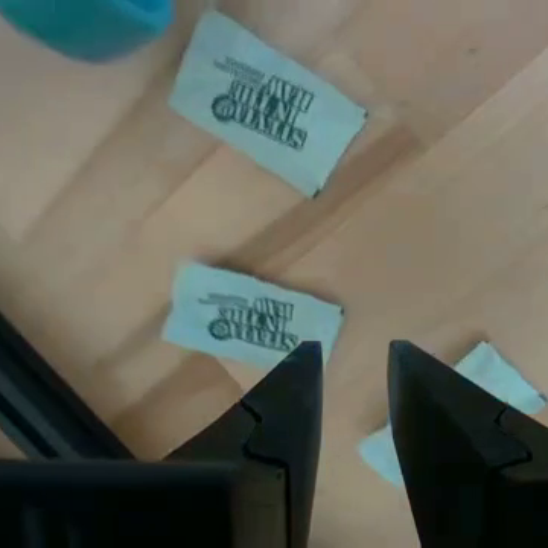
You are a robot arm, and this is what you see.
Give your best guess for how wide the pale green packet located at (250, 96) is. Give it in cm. 3.2 cm.
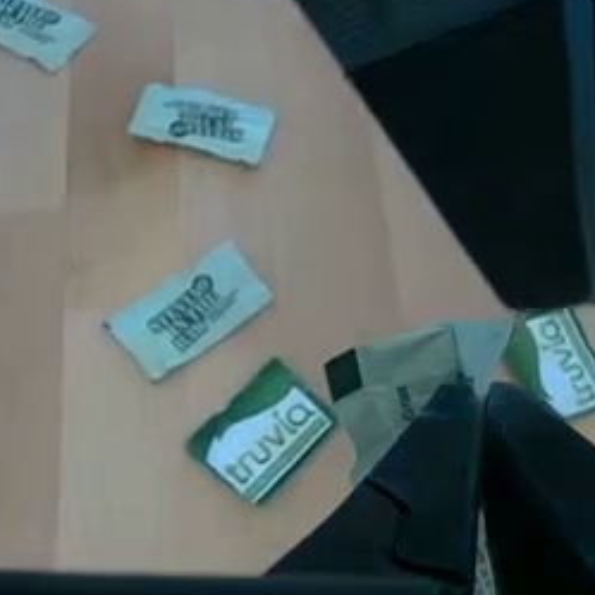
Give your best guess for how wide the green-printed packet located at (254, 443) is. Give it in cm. 4.9 cm.
